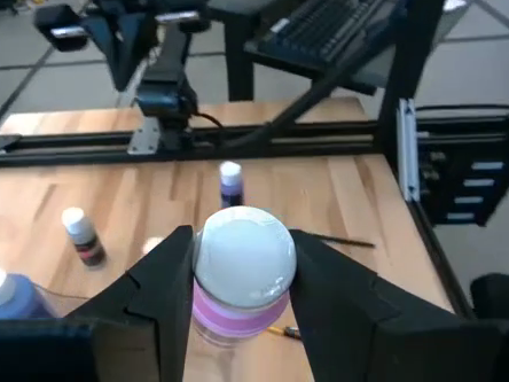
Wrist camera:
<question>For a robot that picked up the blue bottle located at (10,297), which way would it carry it to reach the white cap located at (247,257), left or right in the frame?
Options: left | right</question>
<answer>right</answer>
<question>Is the white cap located at (247,257) over 10 mm across?
Options: No | Yes</question>
<answer>Yes</answer>
<question>Relative to the white cap located at (247,257), is the blue bottle closer to or farther from the camera?
Options: closer | farther</question>
<answer>farther</answer>
